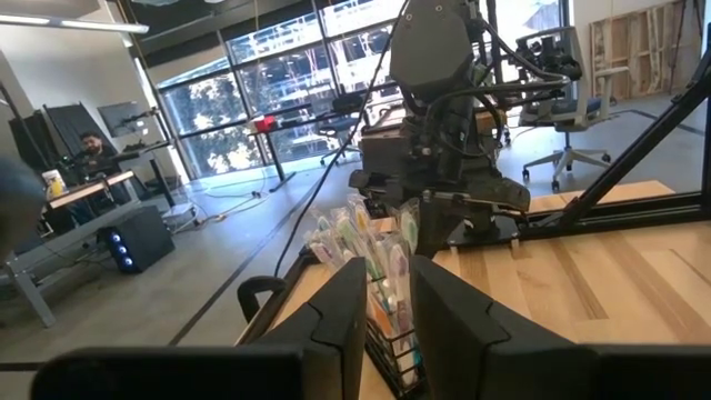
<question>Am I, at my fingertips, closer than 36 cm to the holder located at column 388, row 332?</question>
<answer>yes</answer>
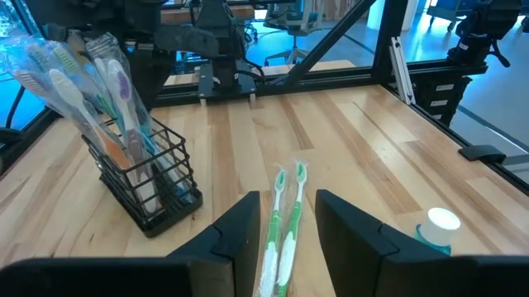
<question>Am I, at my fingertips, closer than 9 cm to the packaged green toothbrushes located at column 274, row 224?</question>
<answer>no</answer>
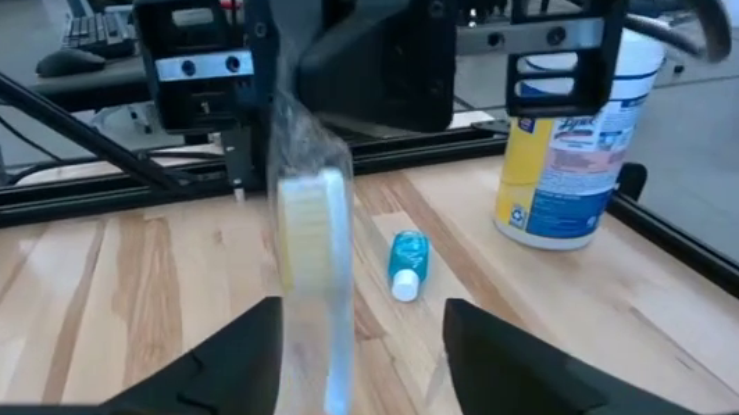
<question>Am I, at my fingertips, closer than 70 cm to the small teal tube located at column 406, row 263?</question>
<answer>yes</answer>
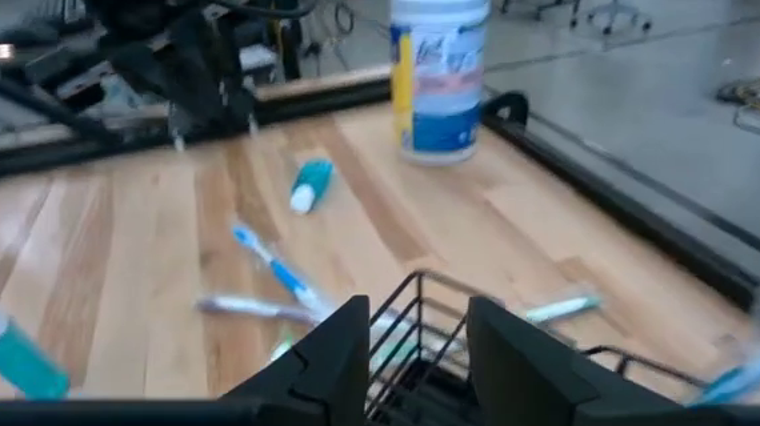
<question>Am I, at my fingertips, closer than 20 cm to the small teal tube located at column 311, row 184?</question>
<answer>no</answer>
